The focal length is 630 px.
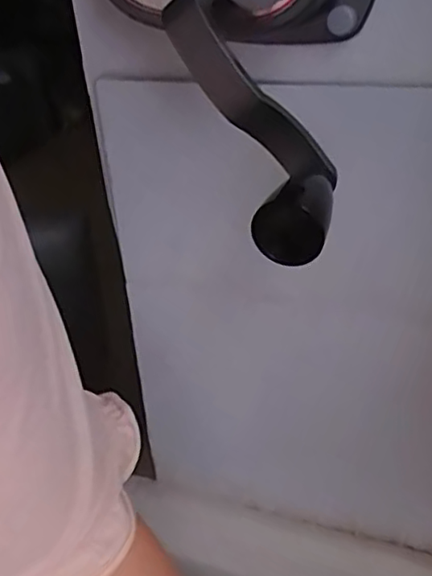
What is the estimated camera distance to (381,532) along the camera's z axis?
49.4 centimetres

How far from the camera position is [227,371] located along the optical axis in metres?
0.474

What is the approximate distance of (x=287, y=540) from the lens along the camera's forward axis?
0.509m

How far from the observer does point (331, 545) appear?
1.645 ft

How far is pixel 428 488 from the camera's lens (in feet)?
1.507

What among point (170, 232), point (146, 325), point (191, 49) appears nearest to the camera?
point (191, 49)

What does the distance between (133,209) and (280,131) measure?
15.2 centimetres

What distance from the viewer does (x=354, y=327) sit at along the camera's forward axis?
0.402 metres

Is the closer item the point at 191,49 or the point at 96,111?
the point at 191,49

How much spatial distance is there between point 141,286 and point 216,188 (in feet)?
0.397

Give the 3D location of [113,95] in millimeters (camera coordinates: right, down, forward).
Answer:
(-61, -116, 374)

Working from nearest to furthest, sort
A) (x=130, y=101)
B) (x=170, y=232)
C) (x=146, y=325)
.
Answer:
(x=130, y=101) < (x=170, y=232) < (x=146, y=325)

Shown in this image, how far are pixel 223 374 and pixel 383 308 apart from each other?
145 millimetres

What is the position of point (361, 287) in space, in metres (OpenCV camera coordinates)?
(0.088, 0.000, 0.381)

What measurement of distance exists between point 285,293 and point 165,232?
3.43 inches

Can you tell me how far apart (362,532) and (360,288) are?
0.226 meters

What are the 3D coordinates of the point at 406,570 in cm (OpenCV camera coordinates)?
(14.2, 21.1, 48.2)

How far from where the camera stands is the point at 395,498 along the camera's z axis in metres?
0.476

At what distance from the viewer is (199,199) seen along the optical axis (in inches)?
14.71

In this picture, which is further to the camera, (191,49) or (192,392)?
(192,392)

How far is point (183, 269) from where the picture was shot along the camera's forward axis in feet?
1.393

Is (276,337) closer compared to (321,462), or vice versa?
(276,337)
